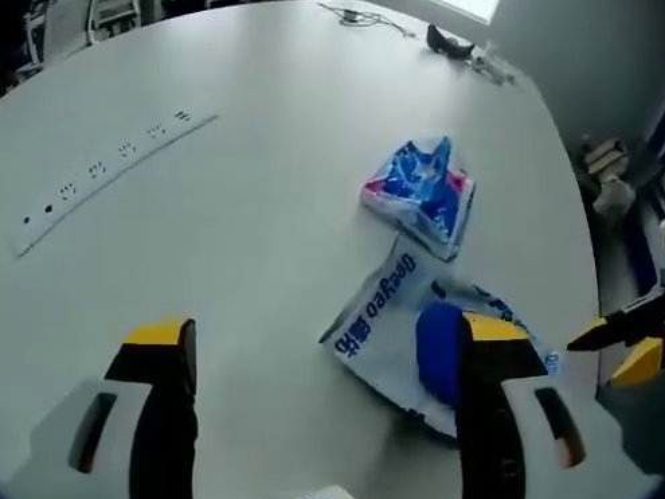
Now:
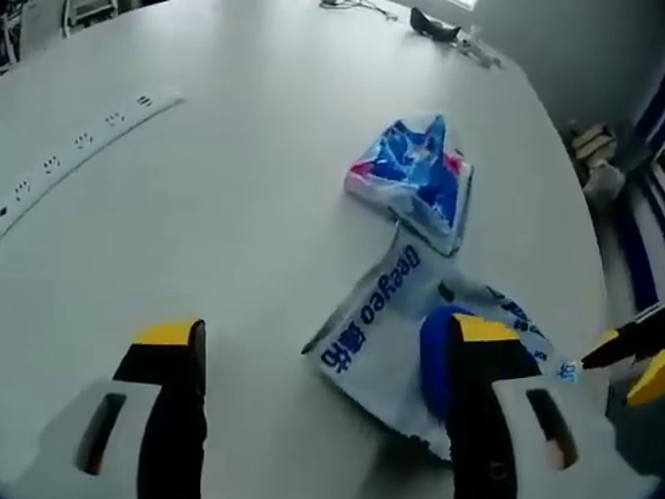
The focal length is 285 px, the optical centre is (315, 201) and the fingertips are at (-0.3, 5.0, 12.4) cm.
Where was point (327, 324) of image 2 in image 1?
[340, 318]
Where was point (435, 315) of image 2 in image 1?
[432, 310]
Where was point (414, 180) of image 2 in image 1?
[419, 196]
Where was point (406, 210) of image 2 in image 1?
[411, 222]
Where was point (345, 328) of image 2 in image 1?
[354, 321]
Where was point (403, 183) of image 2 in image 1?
[410, 199]
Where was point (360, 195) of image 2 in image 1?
[374, 208]
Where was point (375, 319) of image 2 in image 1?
[378, 313]
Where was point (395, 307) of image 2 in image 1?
[395, 303]
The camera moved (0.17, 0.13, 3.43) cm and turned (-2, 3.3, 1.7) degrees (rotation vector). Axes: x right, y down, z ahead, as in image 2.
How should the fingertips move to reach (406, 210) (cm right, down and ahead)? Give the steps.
Match in image 1: (411, 222)
Lens distortion: too large to triangulate
Depth by eye ≈ 20.3 cm
Right of the camera ≈ 6.7 cm
Down from the camera ≈ 0.7 cm
Offset = (right, down, depth) - fingertips = (6.7, 0.7, 20.3) - (-0.3, 5.0, 12.4) = (7.0, -4.3, 7.9) cm
Would the fingertips close on that exact spot? no
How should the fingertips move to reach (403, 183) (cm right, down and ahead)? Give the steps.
Match in image 1: (410, 199)
Lens distortion: too large to triangulate
Depth by eye ≈ 19.4 cm
Right of the camera ≈ 6.2 cm
Down from the camera ≈ -1.2 cm
Offset = (right, down, depth) - fingertips = (6.2, -1.2, 19.4) - (-0.3, 5.0, 12.4) = (6.5, -6.2, 7.0) cm
Would the fingertips close on that exact spot? no
